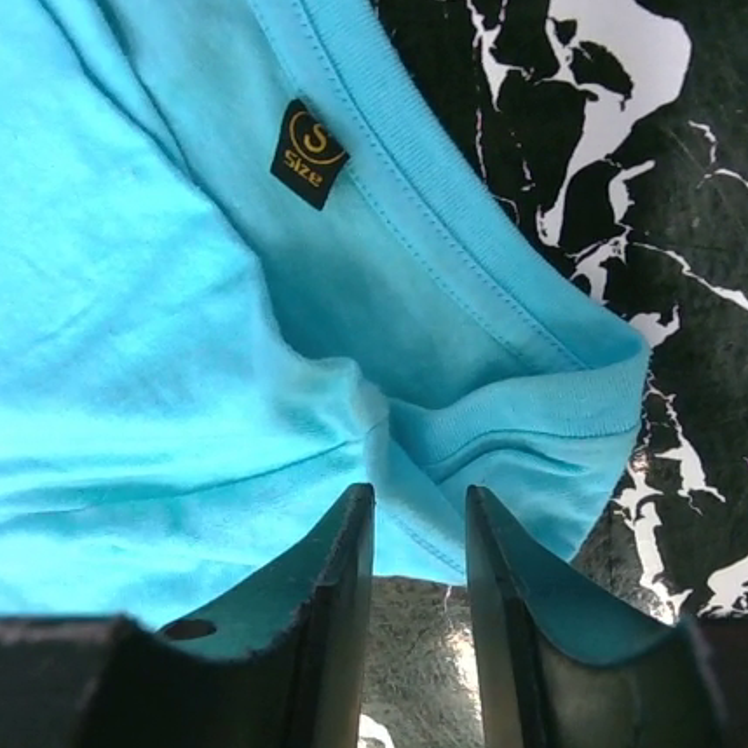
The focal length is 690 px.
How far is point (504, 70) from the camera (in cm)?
14.1
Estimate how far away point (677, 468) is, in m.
0.176
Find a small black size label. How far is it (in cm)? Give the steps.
Pixel: (307, 161)
Edges: (284, 182), (325, 131)
Size in pixels = sqrt((325 - 284)^2 + (182 - 131)^2) = 65 px
True size: about 1.4 cm
Depth = focal length * true size / size in pixels = 690 * 1.4 / 65 = 14.9 cm
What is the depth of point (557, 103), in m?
0.143
